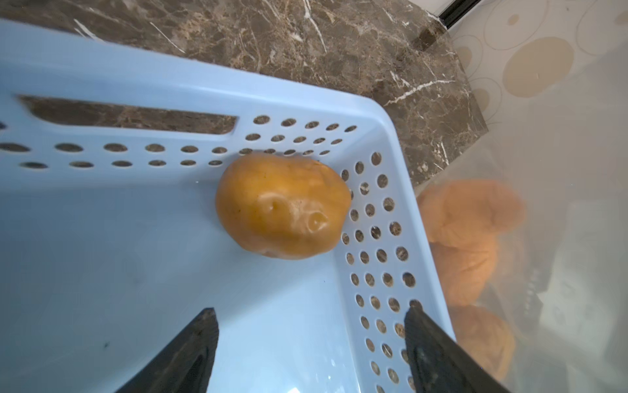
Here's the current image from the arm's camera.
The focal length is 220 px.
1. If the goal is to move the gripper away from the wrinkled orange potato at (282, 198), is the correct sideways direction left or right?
right
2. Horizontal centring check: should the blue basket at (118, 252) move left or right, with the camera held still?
right
